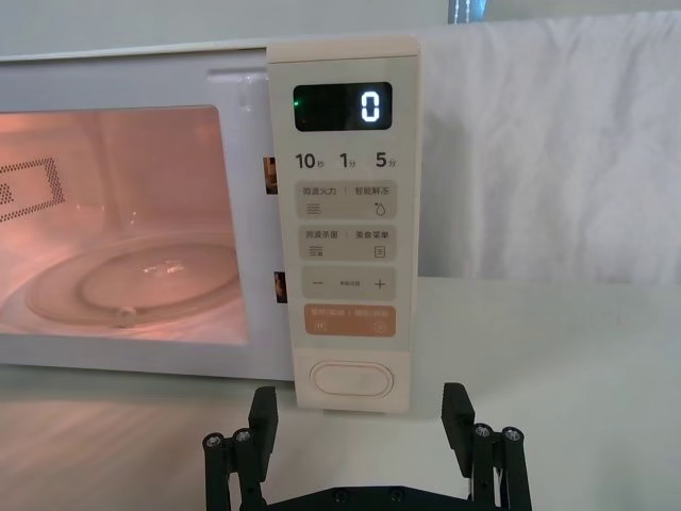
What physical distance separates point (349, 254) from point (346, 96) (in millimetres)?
90

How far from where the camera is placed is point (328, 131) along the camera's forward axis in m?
0.23

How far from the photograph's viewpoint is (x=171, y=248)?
512 millimetres

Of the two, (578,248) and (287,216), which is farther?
(578,248)

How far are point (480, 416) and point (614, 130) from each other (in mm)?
433

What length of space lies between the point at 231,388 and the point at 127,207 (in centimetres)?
35.2

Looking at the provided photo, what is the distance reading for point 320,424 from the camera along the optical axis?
12.11 inches

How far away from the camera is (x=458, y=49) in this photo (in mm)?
544

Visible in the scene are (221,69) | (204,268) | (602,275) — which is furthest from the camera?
(602,275)

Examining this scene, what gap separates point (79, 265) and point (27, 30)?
712mm

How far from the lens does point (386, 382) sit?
288 millimetres

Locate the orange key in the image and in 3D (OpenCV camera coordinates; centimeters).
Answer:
(349, 319), at (0.7, 4.0, 27.2)

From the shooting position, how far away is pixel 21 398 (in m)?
0.34

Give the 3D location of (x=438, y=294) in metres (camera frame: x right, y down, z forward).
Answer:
(0.117, 0.043, 0.493)

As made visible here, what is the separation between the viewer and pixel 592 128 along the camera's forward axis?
1.753 ft

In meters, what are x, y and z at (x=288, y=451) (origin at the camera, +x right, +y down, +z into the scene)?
(-0.034, 0.132, 0.285)

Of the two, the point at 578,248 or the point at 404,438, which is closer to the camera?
the point at 404,438

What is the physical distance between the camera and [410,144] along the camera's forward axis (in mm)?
228
